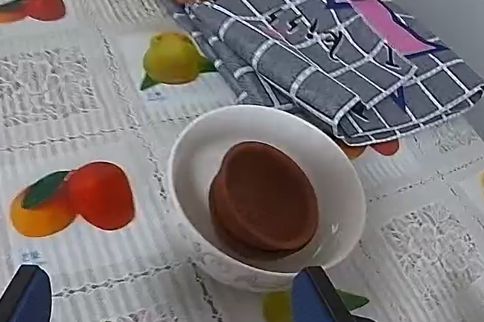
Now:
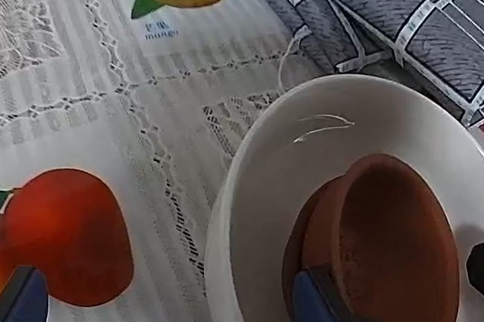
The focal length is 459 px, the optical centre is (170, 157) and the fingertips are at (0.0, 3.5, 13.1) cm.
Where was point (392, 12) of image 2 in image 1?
[288, 76]
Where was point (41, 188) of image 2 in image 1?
[88, 170]
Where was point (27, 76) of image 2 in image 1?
[80, 118]
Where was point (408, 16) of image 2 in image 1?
[297, 77]
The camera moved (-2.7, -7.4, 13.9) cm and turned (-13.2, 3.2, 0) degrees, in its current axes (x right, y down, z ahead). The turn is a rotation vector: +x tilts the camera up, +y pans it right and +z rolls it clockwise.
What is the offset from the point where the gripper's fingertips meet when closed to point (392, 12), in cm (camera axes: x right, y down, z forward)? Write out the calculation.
In image 1: (288, 76)
Lens distortion: too large to triangulate
Depth ≈ 17.6 cm
Right of the camera ≈ 9.7 cm
Down from the camera ≈ -6.3 cm
From the fingertips = (right, down, depth) - fingertips = (9.7, -6.3, 17.6) - (0.0, 3.5, 13.1) = (9.7, -9.8, 4.5) cm
Is that point where the fingertips would close? no
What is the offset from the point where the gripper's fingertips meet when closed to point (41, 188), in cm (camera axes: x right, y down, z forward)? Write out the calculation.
In image 1: (88, 170)
Lens distortion: small
With the camera's turn undone = (88, 170) rotated by (13.2, -3.2, 0) degrees = (59, 62)
Shift in y = 62 - 188 = -126 px
Pixels from centre = 62 - 157 = -95 px
Depth = (focal length × move down - pixels from centre × move ahead) / shift = (459 × (-7.4) - (-95) × 13.9) / (-126) = (-3396.6 - (-1320.5)) / (-126) = -2076.1 / (-126) = 16.5 cm
Right of the camera ≈ -4.8 cm
Down from the camera ≈ 1.1 cm
From the fingertips = (right, down, depth) - fingertips = (-4.8, 1.1, 16.5) - (0.0, 3.5, 13.1) = (-4.8, -2.4, 3.4) cm
Is that point where the fingertips would close? no
